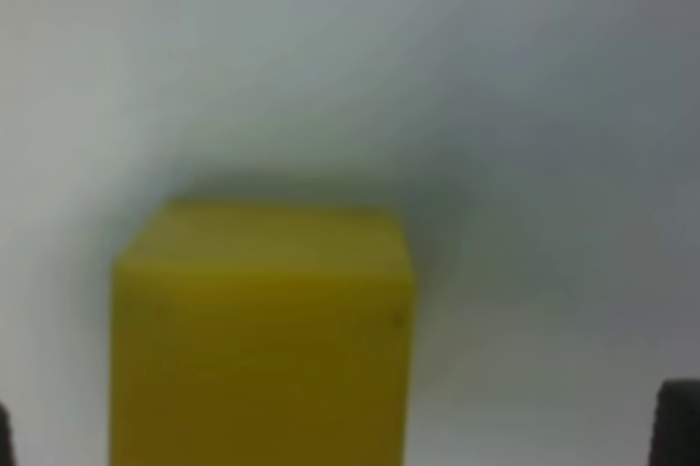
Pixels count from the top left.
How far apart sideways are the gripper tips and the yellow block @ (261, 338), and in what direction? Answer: 0.006 m to the left
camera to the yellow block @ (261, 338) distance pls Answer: 0.118 m
